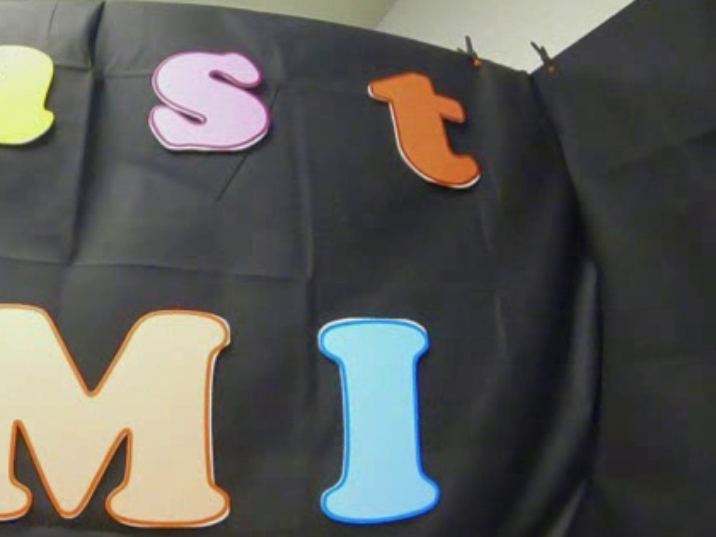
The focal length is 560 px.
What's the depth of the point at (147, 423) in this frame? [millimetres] 587 mm
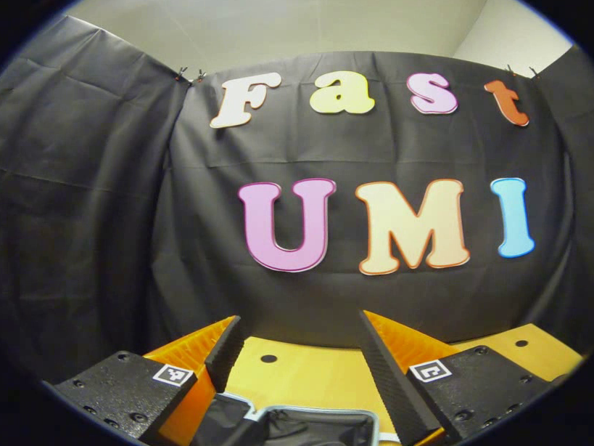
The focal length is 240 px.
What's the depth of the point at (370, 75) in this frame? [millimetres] 664 mm
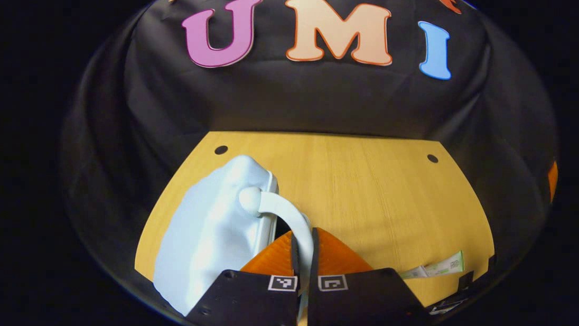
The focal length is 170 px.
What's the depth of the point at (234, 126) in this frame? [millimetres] 659 mm
